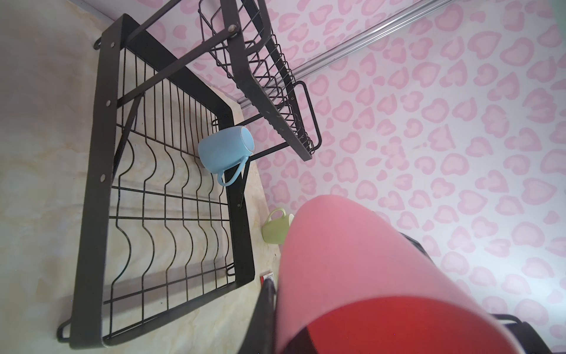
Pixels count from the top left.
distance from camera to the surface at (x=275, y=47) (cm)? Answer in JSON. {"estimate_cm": 39.2}
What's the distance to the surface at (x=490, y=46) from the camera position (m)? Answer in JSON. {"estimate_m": 0.575}
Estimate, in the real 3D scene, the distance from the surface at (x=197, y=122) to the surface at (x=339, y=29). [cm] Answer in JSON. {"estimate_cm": 50.7}
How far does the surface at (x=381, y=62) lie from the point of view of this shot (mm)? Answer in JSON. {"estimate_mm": 670}
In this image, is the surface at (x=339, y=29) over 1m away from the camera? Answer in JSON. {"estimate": false}
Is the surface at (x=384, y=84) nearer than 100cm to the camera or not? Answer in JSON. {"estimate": true}
